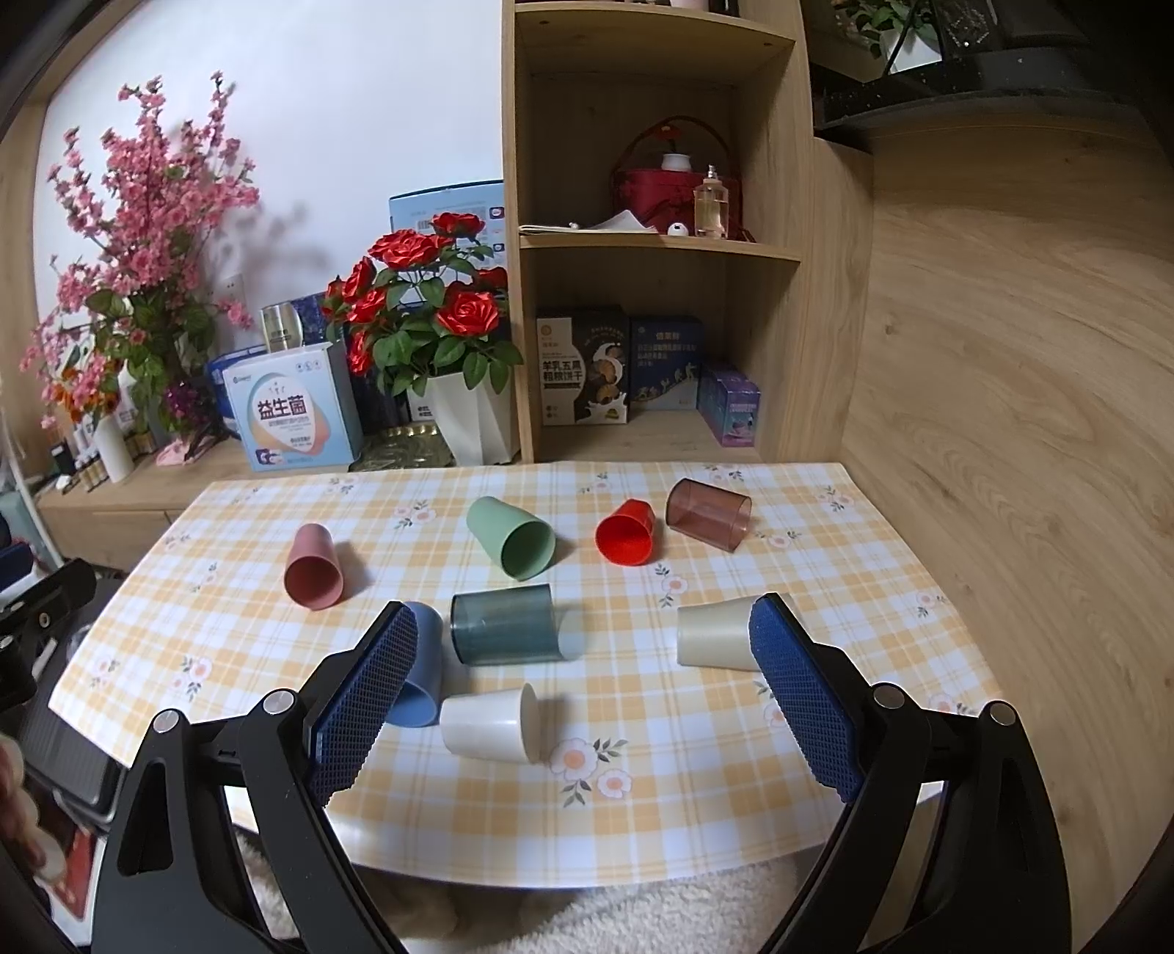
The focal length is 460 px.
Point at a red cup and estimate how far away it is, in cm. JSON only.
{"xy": [621, 534], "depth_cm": 52.9}
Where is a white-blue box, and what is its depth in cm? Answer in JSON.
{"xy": [295, 412], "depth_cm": 74.3}
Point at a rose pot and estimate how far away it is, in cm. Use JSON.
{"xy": [478, 422], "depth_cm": 69.9}
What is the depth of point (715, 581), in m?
0.491
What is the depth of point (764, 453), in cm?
76.9
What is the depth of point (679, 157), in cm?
65.7
